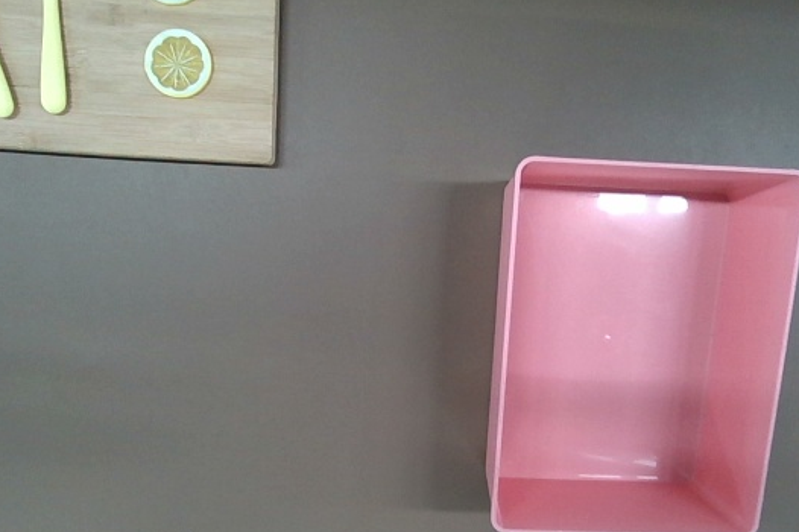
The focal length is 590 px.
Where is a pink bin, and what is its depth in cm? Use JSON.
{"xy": [650, 274], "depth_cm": 57.5}
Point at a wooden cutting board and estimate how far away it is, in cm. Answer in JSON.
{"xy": [117, 117], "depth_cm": 53.8}
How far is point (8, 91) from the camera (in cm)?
52.8
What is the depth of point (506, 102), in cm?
54.6
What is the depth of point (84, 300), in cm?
57.2
